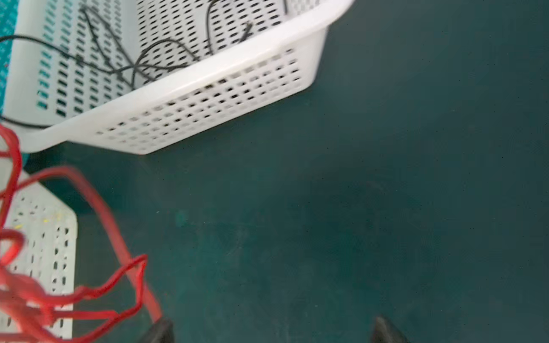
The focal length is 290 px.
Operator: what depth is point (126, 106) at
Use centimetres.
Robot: 17.7 cm
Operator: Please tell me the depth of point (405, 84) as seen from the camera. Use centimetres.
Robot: 24.9 cm
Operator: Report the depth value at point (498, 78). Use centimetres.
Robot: 23.0 cm
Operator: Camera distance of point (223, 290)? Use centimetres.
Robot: 22.8 cm
